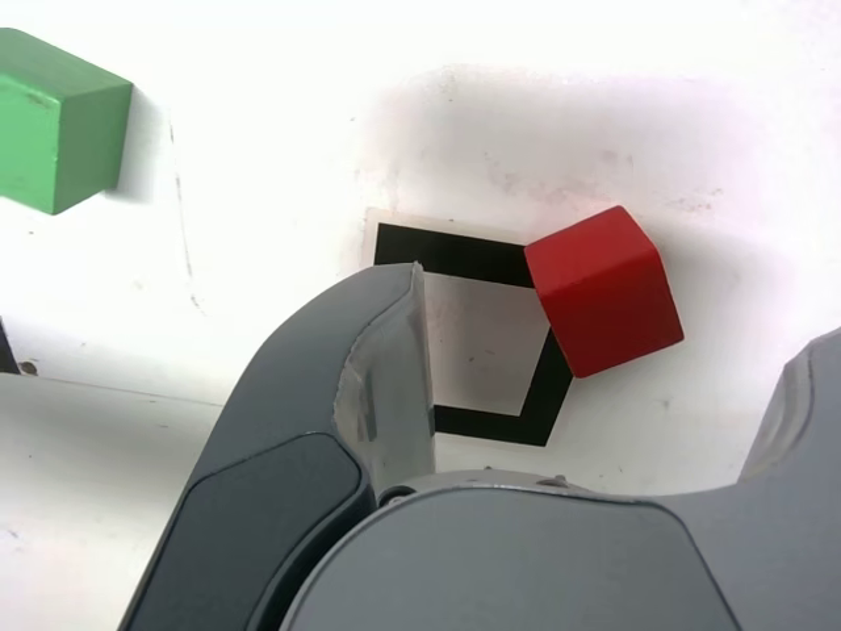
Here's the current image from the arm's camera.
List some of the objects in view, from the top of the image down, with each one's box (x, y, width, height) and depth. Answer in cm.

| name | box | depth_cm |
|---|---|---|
| green block | [0, 29, 133, 185] | 15.0 |
| red cube | [526, 206, 157, 171] | 16.9 |

